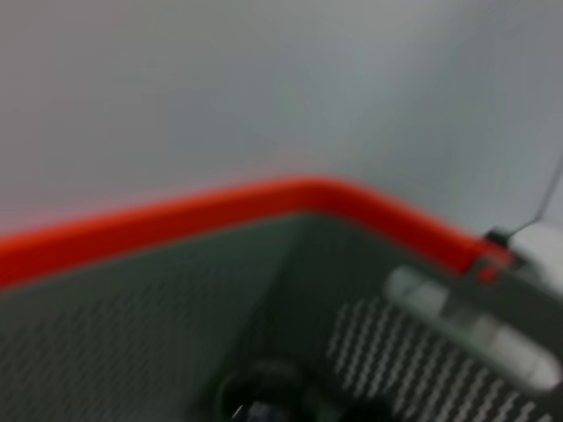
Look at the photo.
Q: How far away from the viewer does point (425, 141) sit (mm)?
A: around 461 millimeters
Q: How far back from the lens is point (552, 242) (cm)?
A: around 72.6 centimeters
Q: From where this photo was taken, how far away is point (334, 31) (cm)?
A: around 32.8 centimeters
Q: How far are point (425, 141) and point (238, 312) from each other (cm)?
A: around 22.0 centimeters
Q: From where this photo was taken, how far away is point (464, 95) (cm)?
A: around 46.8 centimeters
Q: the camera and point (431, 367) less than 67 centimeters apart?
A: yes
